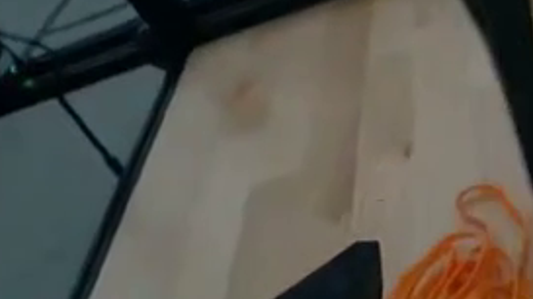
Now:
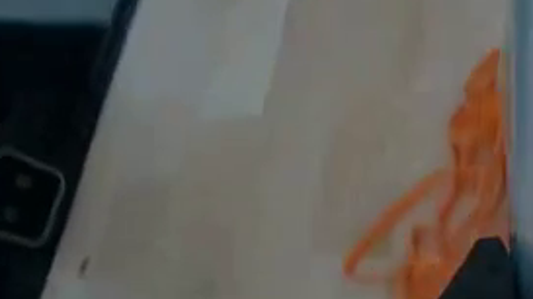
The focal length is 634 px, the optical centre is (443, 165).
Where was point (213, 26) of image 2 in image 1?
[166, 286]
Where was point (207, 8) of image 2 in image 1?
[161, 271]
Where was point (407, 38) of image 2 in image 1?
hidden
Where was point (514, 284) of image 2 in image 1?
on the gripper
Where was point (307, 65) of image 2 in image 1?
out of view
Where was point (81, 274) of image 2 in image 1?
out of view
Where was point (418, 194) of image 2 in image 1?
out of view
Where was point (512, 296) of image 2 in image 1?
on the gripper
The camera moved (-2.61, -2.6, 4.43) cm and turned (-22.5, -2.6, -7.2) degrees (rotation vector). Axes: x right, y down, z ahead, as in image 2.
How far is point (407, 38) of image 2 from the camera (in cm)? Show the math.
Match in image 1: hidden, so can't triangulate
Depth ≈ 33.0 cm
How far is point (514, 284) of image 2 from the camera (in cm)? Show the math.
Match in image 1: it moves with the camera, so can't triangulate
Depth ≈ 8.7 cm
